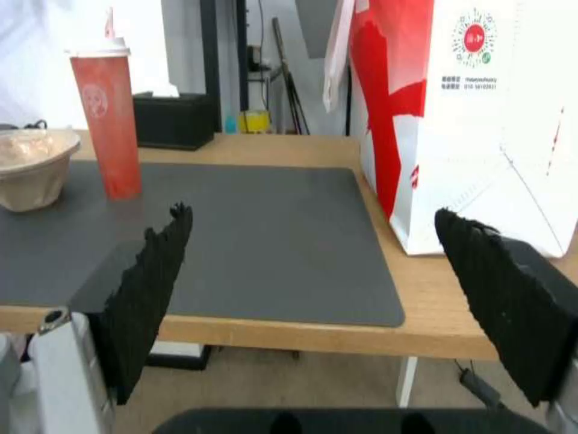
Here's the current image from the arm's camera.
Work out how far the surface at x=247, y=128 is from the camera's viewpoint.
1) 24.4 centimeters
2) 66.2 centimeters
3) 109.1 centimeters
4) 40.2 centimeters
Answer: 3
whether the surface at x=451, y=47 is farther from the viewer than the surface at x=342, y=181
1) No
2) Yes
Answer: 1
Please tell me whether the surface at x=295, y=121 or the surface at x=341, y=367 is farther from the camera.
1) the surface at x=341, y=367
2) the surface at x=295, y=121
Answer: 2
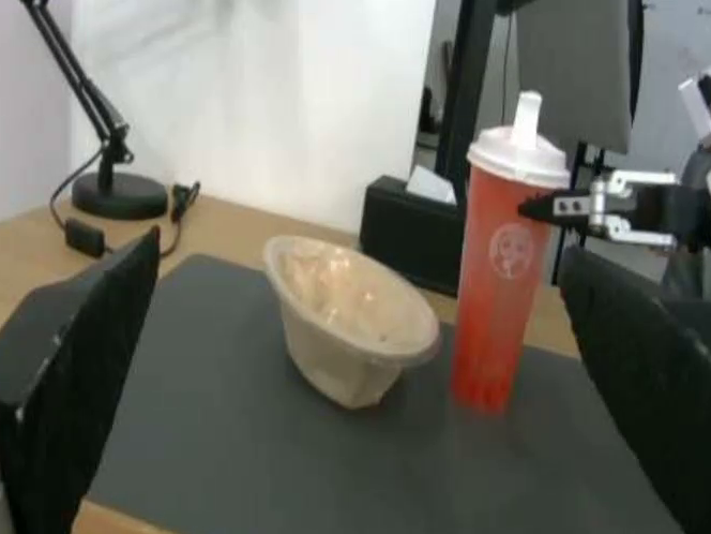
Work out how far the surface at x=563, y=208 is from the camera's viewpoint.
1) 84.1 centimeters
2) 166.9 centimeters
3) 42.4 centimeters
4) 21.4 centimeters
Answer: 3
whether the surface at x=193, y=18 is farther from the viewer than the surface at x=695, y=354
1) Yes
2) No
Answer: 1
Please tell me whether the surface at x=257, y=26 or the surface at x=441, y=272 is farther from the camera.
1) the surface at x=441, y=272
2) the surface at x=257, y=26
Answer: 2
